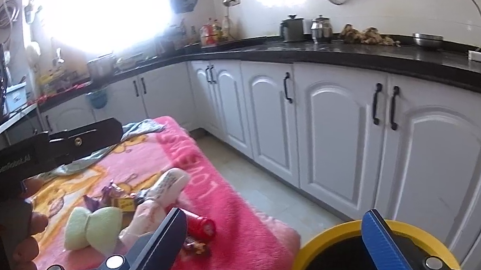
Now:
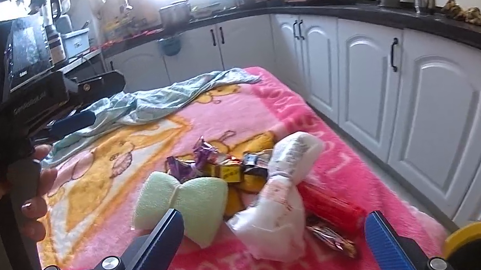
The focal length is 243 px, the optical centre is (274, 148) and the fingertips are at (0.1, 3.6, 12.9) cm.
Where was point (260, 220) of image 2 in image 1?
[132, 229]
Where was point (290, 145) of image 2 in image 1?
[162, 178]
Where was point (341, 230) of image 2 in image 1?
[196, 236]
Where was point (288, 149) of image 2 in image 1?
[159, 182]
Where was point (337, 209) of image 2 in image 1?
[189, 220]
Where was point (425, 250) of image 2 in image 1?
[268, 247]
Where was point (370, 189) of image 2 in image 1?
[225, 206]
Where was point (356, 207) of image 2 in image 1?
[206, 219]
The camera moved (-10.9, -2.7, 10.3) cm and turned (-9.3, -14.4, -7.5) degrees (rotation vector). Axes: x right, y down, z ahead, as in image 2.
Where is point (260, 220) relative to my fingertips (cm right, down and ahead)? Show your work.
Match in image 1: (132, 229)
Lens distortion: too large to triangulate
Estimated depth ≈ 21.8 cm
Right of the camera ≈ -1.3 cm
Down from the camera ≈ 6.7 cm
Offset = (right, down, depth) - fingertips = (-1.3, 6.7, 21.8) - (0.1, 3.6, 12.9) = (-1.4, 3.1, 8.9) cm
Would closing now pinch that exact spot? no
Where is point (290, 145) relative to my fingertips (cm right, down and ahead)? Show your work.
Match in image 1: (162, 178)
Lens distortion: too large to triangulate
Estimated depth ≈ 30.4 cm
Right of the camera = (x - centre x) * depth / focal length = (290 - 274) * 30.4 / 243 = 2.0 cm
Down from the camera = (y - centre y) * depth / focal length = (145 - 148) * 30.4 / 243 = -0.4 cm
Offset = (right, down, depth) - fingertips = (2.0, -0.4, 30.4) - (0.1, 3.6, 12.9) = (1.9, -4.0, 17.5) cm
Would closing now pinch that exact spot? no
